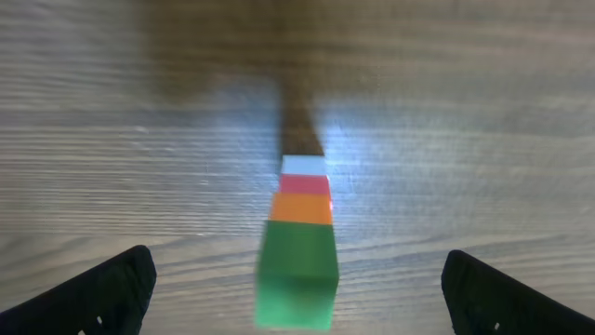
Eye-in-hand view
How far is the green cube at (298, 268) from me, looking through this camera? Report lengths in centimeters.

9.5 cm.

